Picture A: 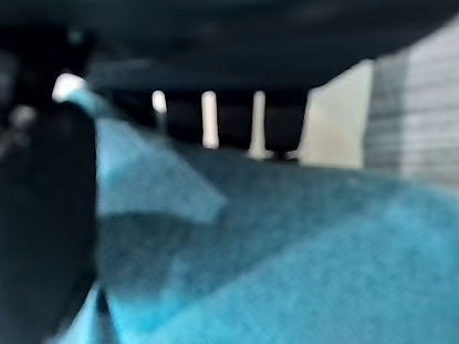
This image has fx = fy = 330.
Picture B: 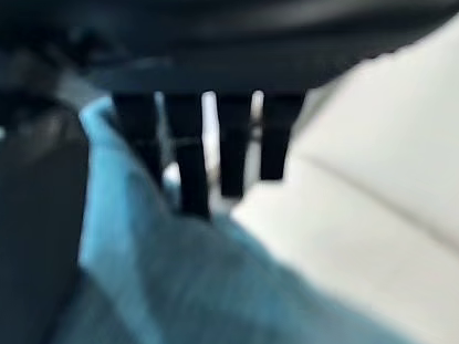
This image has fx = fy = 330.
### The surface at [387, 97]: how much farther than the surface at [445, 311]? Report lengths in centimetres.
10.1 cm

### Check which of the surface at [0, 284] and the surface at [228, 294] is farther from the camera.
the surface at [228, 294]

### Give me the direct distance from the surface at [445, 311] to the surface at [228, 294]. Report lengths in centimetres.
33.9 cm

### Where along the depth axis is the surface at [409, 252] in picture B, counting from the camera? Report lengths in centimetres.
36.2 cm

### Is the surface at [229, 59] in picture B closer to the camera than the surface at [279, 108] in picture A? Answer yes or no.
yes

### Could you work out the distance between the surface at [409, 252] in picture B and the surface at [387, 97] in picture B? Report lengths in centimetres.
19.8 cm

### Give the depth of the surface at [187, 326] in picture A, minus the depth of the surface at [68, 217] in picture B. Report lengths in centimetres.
2.8 cm

